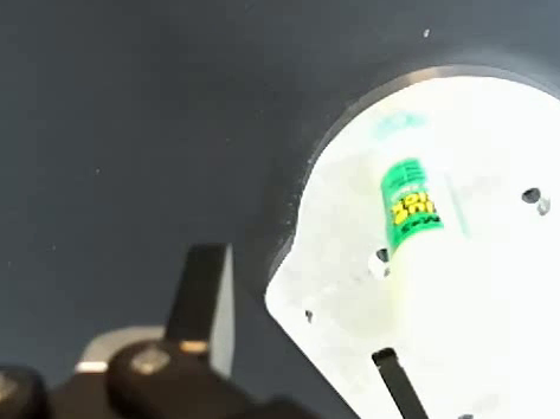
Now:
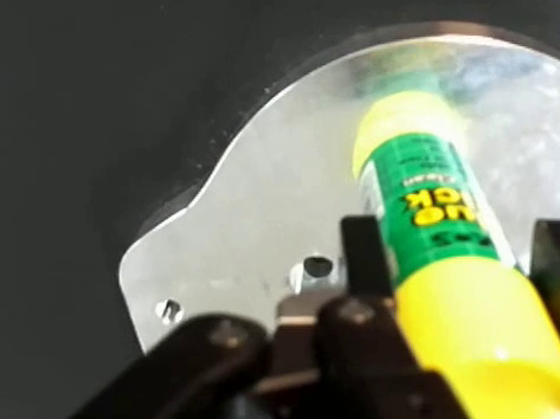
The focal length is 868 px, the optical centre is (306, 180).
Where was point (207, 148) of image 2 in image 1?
[289, 209]
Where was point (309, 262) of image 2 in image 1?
[379, 253]
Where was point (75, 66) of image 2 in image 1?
[191, 193]
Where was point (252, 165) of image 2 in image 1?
[319, 210]
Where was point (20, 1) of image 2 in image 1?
[145, 169]
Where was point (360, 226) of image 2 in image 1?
moved
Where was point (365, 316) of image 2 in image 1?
on the gripper
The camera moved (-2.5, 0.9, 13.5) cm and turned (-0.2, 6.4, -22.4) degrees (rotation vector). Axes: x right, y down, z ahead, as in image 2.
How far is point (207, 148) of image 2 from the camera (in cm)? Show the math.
Same point in image 1: (289, 209)
Lens distortion: small
With the camera's turn undone = (289, 209) rotated by (0.2, -6.4, 22.4) degrees = (185, 179)
Disparity in y = 179 - 148 = 31 px
Pixels from centre = 179 - 180 = -1 px
Depth = (focal length * move down - pixels from centre * move ahead) / disparity = (868 * 0.9 - (-1) * 13.5) / 31 = (781.2 - (-13.5)) / 31 = 794.7 / 31 = 25.6 cm
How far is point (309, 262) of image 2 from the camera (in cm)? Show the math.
Same point in image 1: (379, 253)
Lens distortion: small
With the camera's turn undone = (379, 253) rotated by (0.2, -6.4, 22.4) degrees = (252, 253)
Disparity in x = 252 - 309 = -57 px
Pixels from centre = 252 - 306 = -54 px
Depth = (focal length * move right - pixels from centre * move ahead) / disparity = (868 * (-2.5) - (-54) * 13.5) / (-57) = (-2170 - (-729)) / (-57) = -1441 / (-57) = 25.3 cm
